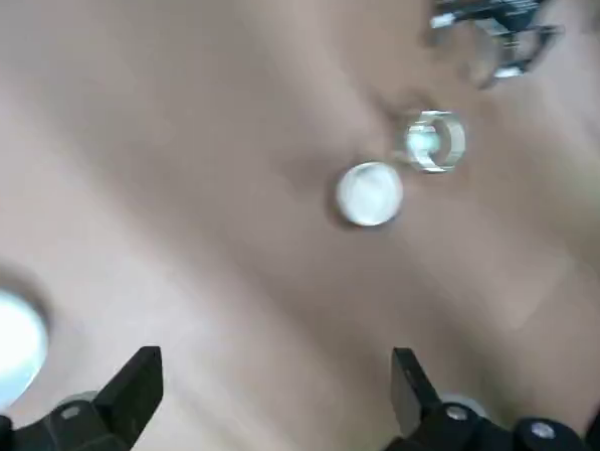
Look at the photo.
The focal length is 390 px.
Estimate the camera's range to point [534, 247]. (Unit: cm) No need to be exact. 67
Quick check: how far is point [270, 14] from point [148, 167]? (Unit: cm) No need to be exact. 24
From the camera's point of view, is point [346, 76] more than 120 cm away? No
